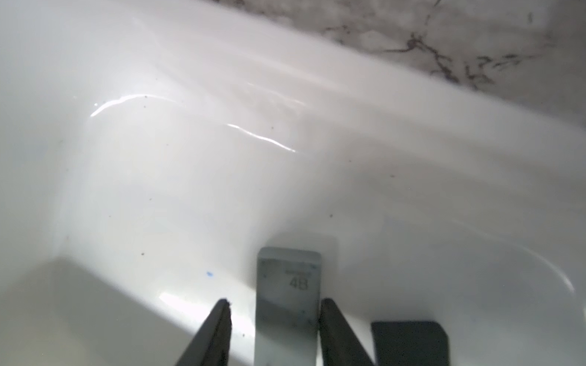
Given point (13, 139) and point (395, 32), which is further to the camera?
point (13, 139)

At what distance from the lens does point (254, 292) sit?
10.8cm

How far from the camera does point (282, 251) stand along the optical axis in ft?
0.33

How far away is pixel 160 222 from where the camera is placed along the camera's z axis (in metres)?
0.11

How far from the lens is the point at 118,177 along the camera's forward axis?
111 mm

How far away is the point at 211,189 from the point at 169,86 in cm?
4.5

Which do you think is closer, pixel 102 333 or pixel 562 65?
pixel 562 65

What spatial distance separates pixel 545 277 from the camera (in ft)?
0.29

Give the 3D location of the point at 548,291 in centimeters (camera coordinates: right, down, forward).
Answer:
(8.4, 3.3, 9.0)

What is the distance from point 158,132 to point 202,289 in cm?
6.8

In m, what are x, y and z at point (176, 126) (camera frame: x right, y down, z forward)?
(-0.050, -0.022, 0.102)

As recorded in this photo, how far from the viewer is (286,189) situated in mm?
98

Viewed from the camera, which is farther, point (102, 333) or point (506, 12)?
point (102, 333)

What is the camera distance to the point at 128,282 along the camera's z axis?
0.382 feet

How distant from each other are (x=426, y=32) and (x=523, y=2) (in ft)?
0.10

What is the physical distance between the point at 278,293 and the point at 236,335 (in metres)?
0.04

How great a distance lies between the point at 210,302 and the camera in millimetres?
111

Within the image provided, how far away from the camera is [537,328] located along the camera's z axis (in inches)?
3.64

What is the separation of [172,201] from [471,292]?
12.0cm

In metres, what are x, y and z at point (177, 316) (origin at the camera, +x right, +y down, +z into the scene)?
(-0.054, 0.058, 0.115)

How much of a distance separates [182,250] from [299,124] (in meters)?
0.07
